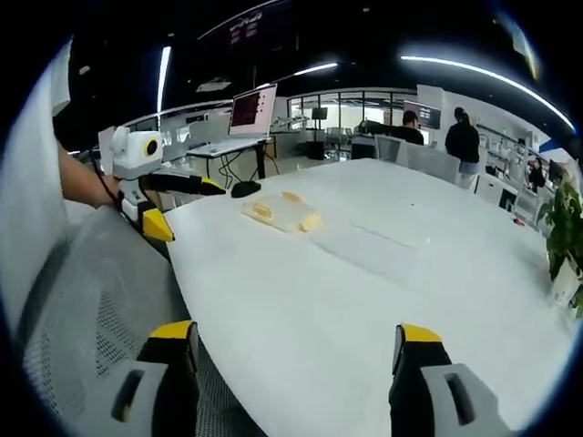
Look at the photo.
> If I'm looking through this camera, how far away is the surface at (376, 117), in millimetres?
4169 mm.
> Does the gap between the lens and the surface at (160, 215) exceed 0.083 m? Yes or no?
Yes.
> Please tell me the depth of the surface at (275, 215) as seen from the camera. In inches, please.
16.5 in.
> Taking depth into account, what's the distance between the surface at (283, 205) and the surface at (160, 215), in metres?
0.300 m.
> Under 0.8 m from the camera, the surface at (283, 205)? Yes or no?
Yes.
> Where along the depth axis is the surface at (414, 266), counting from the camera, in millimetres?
271 mm.
